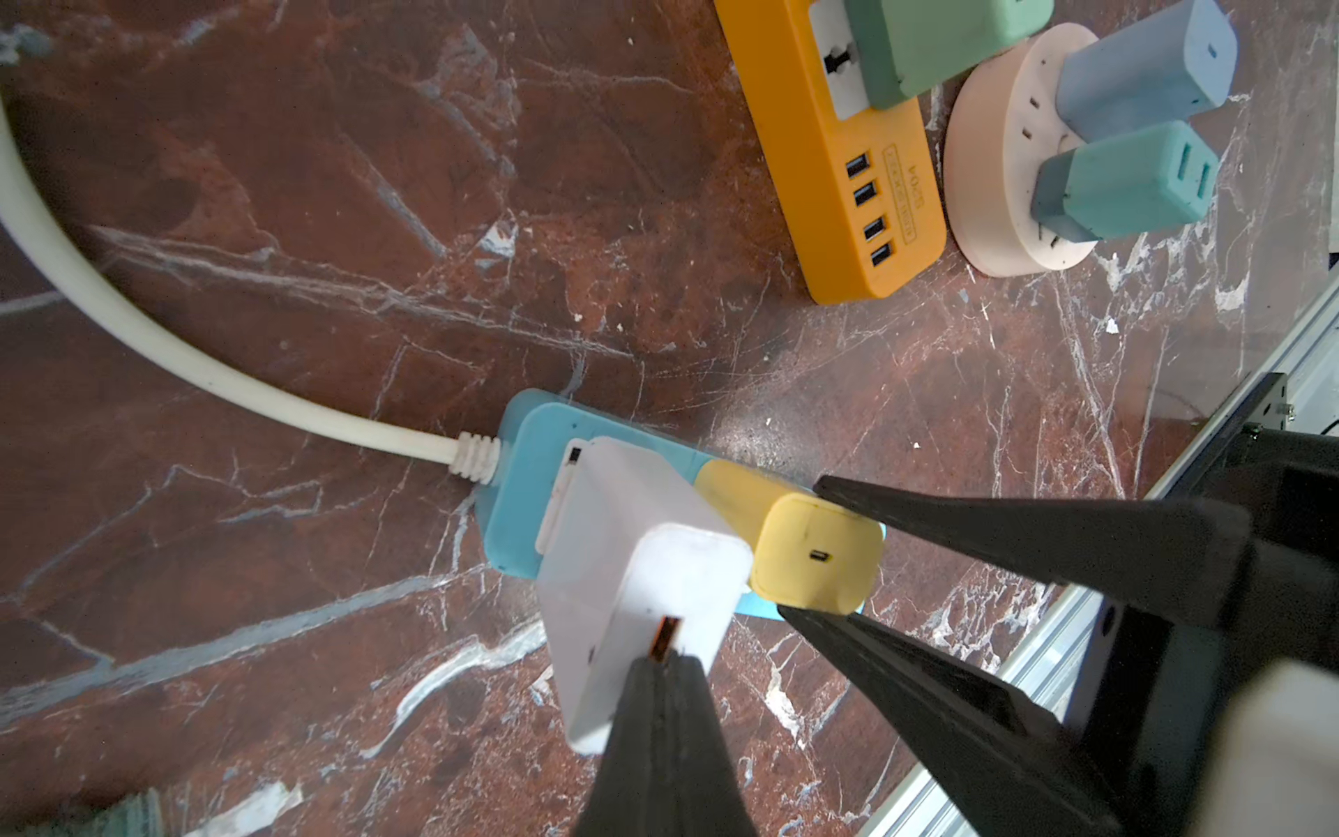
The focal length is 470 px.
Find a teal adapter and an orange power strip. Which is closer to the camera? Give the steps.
Teal adapter: pixel (1117, 186), depth: about 18.5 cm
Orange power strip: pixel (842, 165), depth: about 16.4 cm
Comparison: 16.4 < 18.5
Answer: orange power strip
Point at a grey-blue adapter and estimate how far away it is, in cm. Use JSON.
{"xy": [1145, 64], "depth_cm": 18.5}
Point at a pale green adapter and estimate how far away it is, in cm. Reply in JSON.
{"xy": [936, 43], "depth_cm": 13.9}
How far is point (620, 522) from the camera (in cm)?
9.4
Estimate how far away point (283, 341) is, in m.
0.129
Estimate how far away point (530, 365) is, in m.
0.158
